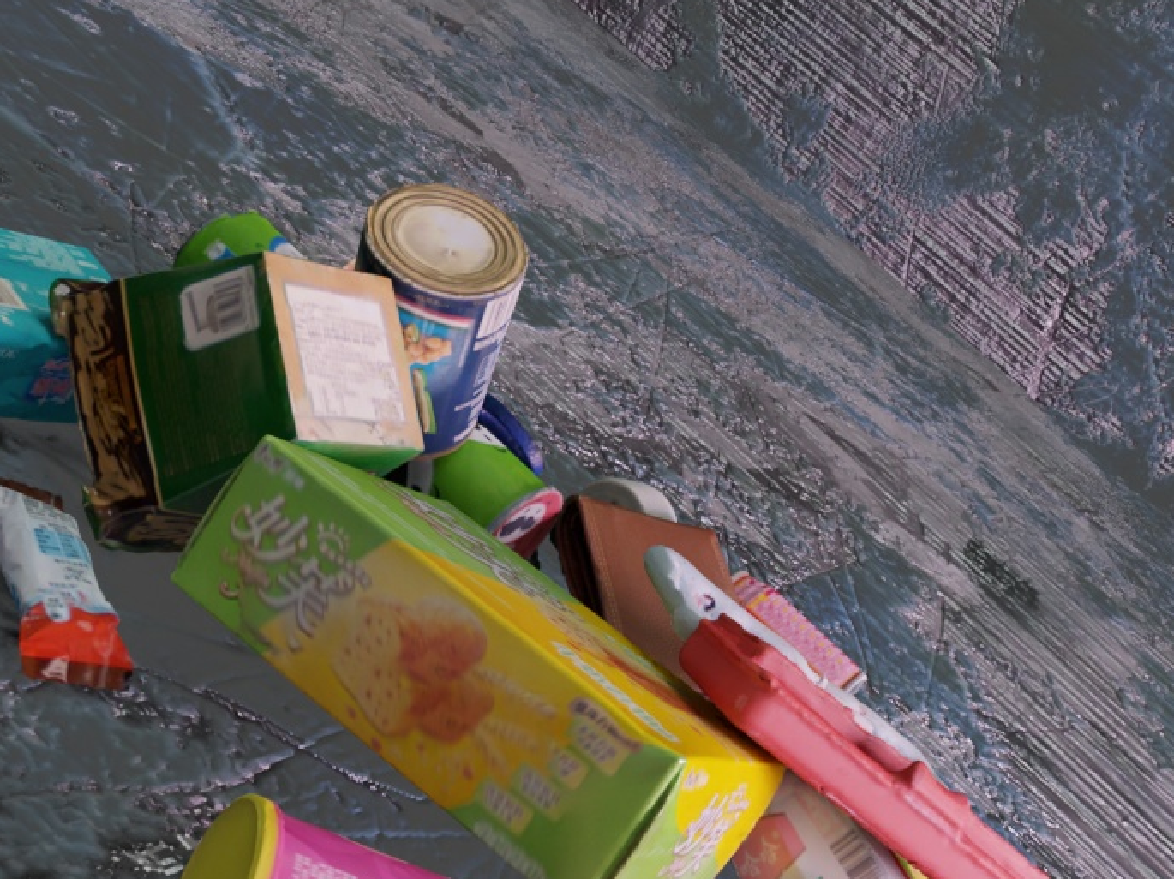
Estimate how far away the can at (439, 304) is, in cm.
73.6
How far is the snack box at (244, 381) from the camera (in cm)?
65.9
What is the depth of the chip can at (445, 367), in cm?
82.2
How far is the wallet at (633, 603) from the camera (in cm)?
82.8
